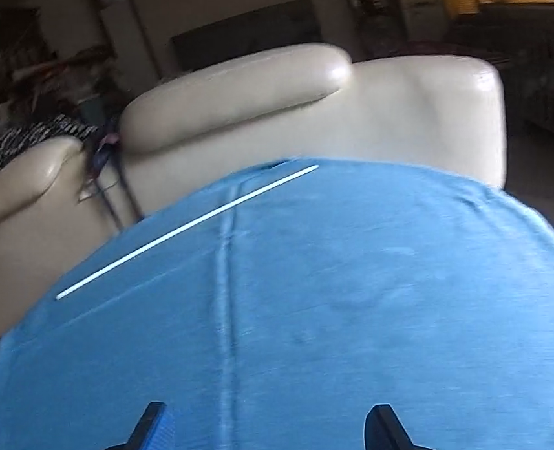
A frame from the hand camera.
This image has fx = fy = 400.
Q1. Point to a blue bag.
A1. I can't tell, because I don't see any blue bag.

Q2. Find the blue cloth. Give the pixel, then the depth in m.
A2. 292,314, 0.45 metres

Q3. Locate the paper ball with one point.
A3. I don't see any paper ball in this image.

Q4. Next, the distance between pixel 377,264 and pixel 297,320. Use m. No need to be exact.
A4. 0.13 metres

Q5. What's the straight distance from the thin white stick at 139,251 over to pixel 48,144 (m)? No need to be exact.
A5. 0.53 metres

